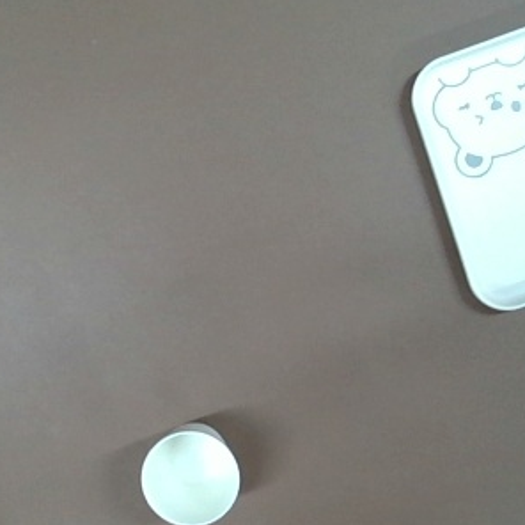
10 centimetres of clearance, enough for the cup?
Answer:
Yes.
